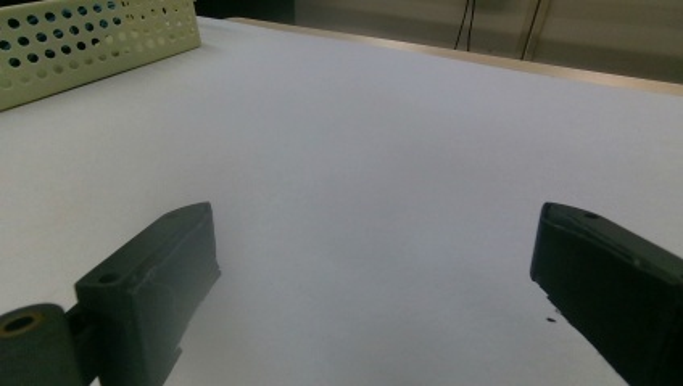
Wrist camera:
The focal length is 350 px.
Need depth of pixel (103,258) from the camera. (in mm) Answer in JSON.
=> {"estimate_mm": 188}
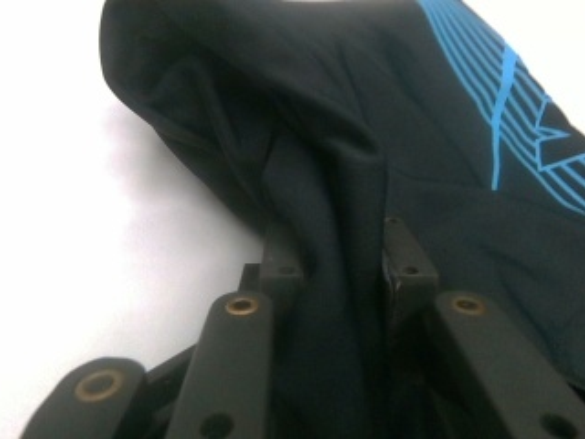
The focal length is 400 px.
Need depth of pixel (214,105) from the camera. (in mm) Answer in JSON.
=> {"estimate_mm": 98}
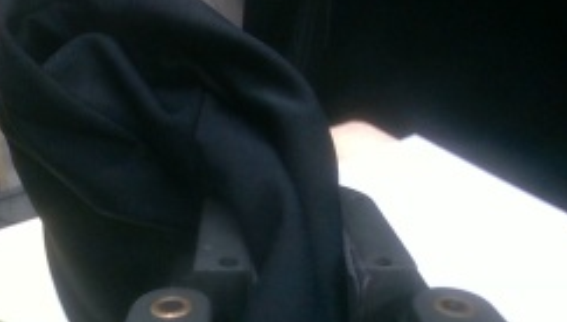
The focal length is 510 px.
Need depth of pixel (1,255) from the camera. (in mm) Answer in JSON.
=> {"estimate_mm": 442}
